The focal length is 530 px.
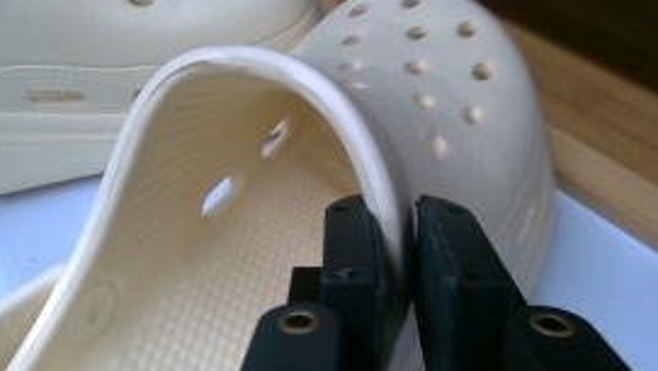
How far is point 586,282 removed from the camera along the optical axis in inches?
7.32

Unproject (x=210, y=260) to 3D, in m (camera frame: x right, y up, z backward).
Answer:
(-0.041, -0.026, -0.183)

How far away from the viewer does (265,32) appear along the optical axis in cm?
21.6

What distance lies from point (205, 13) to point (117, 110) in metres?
0.052

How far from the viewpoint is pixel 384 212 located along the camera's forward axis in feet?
0.320

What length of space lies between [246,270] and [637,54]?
0.219m

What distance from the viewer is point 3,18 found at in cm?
18.5

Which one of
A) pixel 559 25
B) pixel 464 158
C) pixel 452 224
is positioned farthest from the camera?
pixel 559 25

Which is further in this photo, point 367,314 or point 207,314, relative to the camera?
point 207,314

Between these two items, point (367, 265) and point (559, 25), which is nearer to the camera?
point (367, 265)

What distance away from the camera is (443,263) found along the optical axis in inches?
3.12

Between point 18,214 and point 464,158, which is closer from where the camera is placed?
point 464,158

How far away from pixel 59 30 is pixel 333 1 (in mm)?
160

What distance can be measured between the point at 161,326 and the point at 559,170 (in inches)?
6.39

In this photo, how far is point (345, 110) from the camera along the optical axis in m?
0.108

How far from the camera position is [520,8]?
29.1 cm

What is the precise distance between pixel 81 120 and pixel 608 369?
20.5 centimetres

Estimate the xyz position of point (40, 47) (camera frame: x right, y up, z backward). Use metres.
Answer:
(-0.104, 0.050, -0.192)

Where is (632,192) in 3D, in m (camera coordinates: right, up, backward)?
(0.118, -0.003, -0.201)

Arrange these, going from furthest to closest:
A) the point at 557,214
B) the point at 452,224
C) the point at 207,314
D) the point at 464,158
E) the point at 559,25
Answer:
the point at 559,25
the point at 557,214
the point at 207,314
the point at 464,158
the point at 452,224

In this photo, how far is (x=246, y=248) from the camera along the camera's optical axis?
7.39 inches

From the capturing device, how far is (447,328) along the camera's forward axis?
74 mm

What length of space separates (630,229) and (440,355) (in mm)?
154
